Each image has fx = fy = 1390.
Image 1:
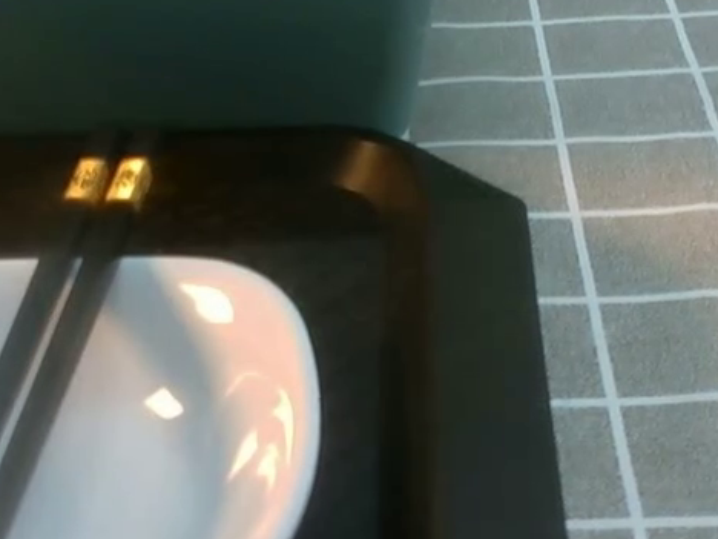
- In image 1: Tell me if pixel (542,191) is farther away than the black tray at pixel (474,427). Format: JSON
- {"answer": true}
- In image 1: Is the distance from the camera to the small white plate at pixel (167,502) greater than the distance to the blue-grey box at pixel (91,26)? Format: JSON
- {"answer": false}
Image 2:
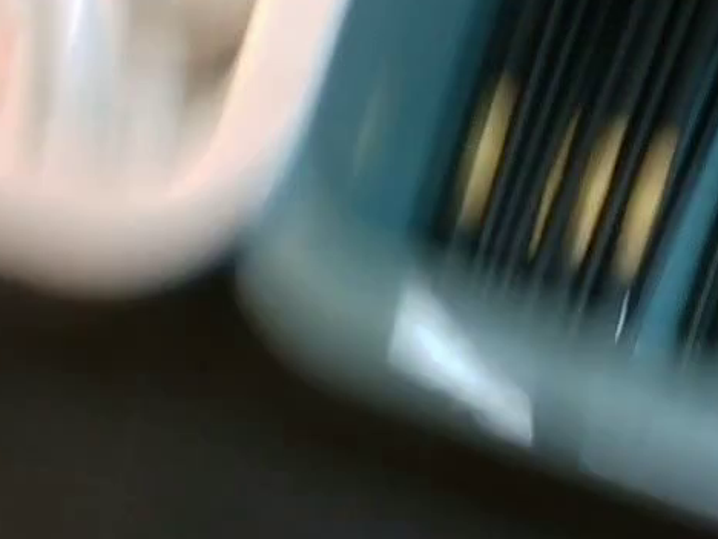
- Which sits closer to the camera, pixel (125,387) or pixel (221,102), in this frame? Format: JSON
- {"answer": "pixel (221,102)"}
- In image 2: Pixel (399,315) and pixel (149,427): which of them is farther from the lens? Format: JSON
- {"answer": "pixel (149,427)"}
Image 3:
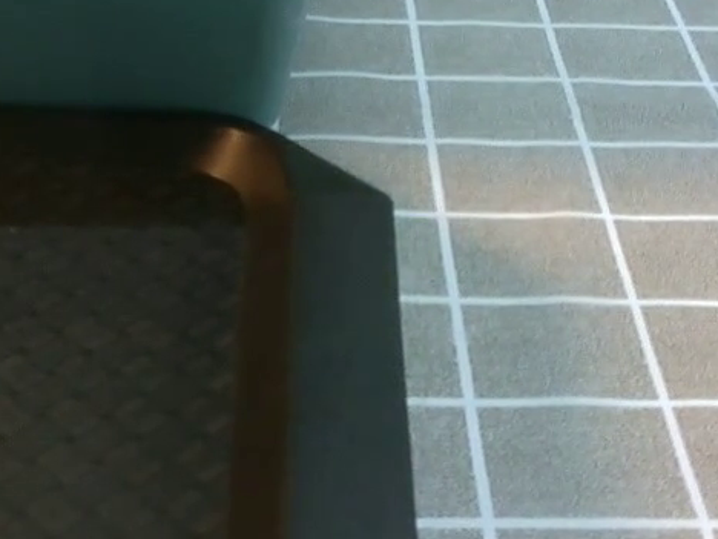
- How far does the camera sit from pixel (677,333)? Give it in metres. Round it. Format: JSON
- {"answer_m": 0.37}
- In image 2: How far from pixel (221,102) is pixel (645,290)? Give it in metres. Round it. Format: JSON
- {"answer_m": 0.12}
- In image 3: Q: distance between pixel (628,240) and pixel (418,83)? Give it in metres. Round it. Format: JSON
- {"answer_m": 0.10}
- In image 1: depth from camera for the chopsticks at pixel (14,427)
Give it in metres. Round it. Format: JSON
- {"answer_m": 0.30}
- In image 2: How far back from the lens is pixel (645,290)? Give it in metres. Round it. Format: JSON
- {"answer_m": 0.32}
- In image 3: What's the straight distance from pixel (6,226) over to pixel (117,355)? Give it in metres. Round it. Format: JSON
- {"answer_m": 0.06}
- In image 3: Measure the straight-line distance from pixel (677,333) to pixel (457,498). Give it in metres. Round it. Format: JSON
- {"answer_m": 0.09}
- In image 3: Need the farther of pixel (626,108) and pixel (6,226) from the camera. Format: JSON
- {"answer": "pixel (626,108)"}
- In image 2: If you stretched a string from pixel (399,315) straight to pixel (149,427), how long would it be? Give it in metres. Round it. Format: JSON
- {"answer_m": 0.10}
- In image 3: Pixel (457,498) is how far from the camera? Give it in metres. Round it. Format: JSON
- {"answer_m": 0.32}
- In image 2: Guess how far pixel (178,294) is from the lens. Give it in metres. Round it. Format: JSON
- {"answer_m": 0.33}
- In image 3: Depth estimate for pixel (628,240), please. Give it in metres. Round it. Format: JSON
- {"answer_m": 0.41}
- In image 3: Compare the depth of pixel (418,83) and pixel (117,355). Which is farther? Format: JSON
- {"answer": "pixel (418,83)"}
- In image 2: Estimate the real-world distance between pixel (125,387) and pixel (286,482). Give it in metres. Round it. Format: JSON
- {"answer_m": 0.04}
